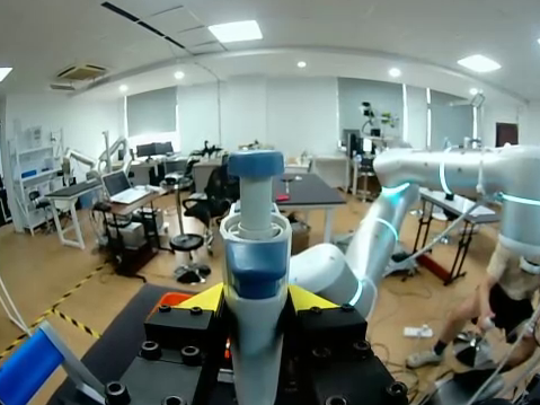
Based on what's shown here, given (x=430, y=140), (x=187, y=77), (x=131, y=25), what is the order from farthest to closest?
(x=430, y=140), (x=187, y=77), (x=131, y=25)

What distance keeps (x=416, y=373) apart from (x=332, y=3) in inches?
122.85

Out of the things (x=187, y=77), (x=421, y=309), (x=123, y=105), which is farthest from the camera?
(x=123, y=105)

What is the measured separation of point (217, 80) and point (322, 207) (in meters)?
4.332

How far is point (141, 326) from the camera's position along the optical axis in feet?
1.903

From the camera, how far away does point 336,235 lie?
2.817 m

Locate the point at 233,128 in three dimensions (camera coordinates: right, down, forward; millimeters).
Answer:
(-758, -1590, 4911)

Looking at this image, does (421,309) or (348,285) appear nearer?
(348,285)

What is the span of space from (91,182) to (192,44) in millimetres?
2465

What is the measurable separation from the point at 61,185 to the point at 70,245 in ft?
6.308

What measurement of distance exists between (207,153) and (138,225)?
2313mm

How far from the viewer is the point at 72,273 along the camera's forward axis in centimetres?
185.8

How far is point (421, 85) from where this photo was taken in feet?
13.782

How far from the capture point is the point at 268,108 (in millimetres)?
4804

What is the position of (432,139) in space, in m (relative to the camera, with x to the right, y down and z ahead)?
(3.818, -1.437, 4.531)

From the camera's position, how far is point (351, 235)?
2.662 m

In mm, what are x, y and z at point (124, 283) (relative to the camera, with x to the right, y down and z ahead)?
(-1359, 781, 1871)

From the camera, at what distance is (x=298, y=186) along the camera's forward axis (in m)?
2.286

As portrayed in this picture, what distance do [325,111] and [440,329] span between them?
455.0 centimetres

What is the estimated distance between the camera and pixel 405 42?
2348 mm

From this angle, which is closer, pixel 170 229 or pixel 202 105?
pixel 170 229

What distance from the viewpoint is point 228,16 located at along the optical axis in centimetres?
201.1
